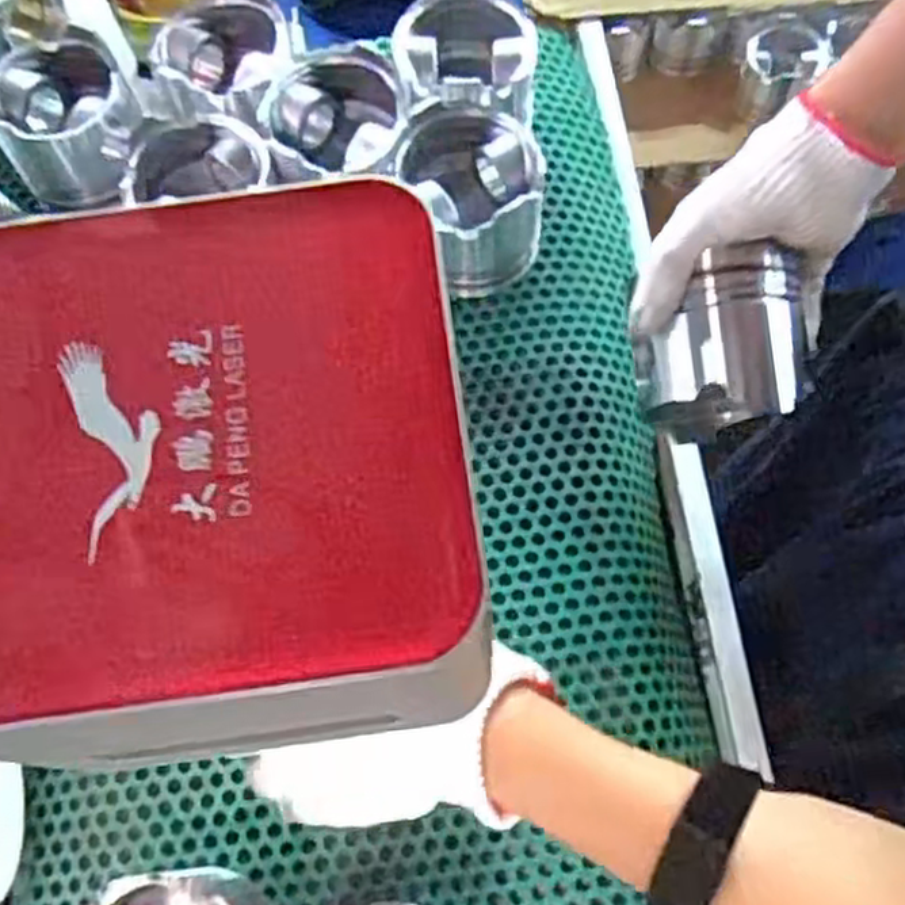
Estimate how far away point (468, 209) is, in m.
0.587
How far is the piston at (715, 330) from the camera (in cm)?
53.4
